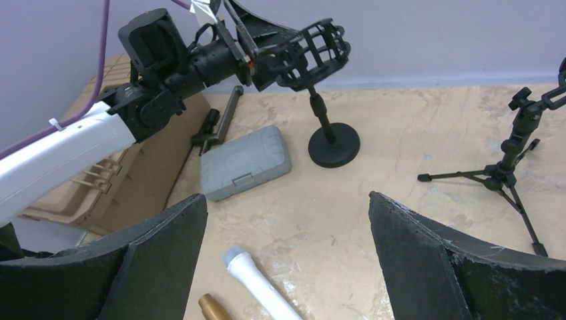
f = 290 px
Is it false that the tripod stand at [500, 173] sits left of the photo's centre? yes
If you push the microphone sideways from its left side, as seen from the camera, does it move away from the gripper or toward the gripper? toward the gripper
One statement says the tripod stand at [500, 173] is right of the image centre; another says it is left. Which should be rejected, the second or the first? the second
